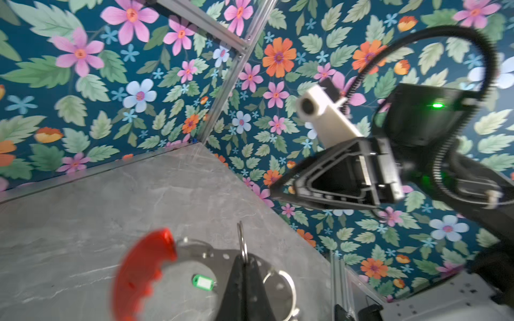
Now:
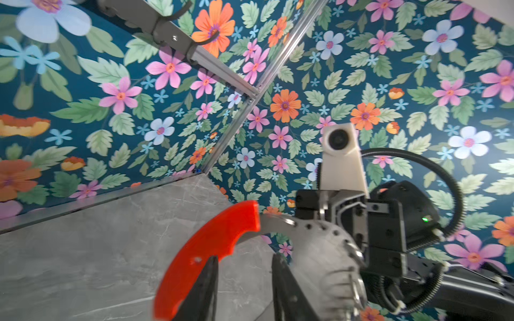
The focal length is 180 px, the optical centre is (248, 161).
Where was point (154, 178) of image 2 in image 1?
[146, 149]
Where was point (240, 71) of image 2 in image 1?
[222, 18]
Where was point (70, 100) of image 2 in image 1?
[18, 59]
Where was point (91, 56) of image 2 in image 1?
[26, 1]
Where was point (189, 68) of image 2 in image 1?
[157, 15]
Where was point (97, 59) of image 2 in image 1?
[35, 5]
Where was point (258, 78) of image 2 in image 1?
[246, 28]
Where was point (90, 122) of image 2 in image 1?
[52, 86]
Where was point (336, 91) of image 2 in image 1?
[336, 32]
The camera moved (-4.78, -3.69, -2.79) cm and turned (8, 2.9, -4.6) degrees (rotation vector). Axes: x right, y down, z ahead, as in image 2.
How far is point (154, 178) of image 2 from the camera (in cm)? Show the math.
In image 1: (146, 149)
Lens distortion: small
Without the rotation = (146, 149) rotated by (-8, -2.9, 4.6) degrees = (134, 165)
Shift in x = 134 − 154 = -20 px
Pixels from centre = 134 − 248 = -114 px
Depth = (focal length × move right − pixels from centre × move ahead) ÷ shift = (180 × (-4.78) − (-114) × (-2.79)) ÷ (-20) = (-860.4 − 318.06) ÷ (-20) = -1178.46 ÷ (-20) = 58.9 cm
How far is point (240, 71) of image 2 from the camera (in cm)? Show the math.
In image 1: (222, 18)
Lens distortion: small, but non-square pixels can throw off triangulation
Depth ≈ 56.5 cm
